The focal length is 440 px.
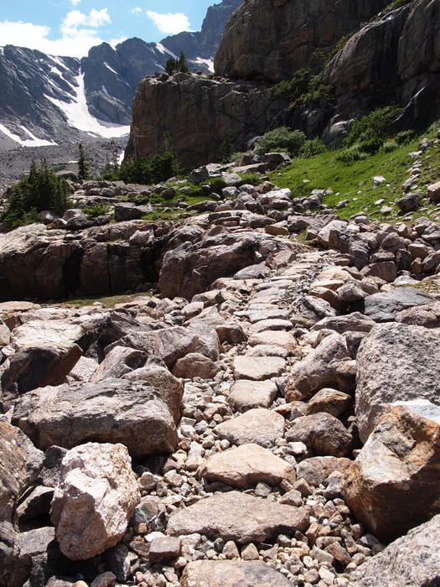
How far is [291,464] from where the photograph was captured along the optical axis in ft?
15.7

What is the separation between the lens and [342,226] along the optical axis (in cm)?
1738

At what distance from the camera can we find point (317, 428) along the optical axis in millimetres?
5070

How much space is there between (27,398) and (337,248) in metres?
12.9

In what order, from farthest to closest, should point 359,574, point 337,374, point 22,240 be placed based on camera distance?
1. point 22,240
2. point 337,374
3. point 359,574

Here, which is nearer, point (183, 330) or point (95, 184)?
point (183, 330)

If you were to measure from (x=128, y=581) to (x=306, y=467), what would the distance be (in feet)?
6.74

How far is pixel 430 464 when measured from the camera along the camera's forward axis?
3529mm

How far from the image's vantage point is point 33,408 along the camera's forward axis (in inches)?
206

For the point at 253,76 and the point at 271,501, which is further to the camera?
the point at 253,76

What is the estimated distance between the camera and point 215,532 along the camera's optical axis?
375 cm

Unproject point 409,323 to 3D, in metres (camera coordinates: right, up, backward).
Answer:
(3.31, -0.52, -7.76)

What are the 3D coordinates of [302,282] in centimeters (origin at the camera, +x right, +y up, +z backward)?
(233, 32, -1257)

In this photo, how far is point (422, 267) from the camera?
1345cm

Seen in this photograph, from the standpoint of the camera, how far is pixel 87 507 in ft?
11.5

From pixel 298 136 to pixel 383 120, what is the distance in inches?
378

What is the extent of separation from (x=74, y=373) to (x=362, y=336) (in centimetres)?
460

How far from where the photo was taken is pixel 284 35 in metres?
65.8

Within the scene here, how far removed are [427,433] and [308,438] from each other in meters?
1.65

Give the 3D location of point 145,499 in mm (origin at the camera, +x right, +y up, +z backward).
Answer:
(-730, -2015, -4344)

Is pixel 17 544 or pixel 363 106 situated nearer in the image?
pixel 17 544

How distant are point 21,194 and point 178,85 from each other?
140 feet

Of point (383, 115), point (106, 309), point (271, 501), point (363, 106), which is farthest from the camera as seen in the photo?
point (363, 106)
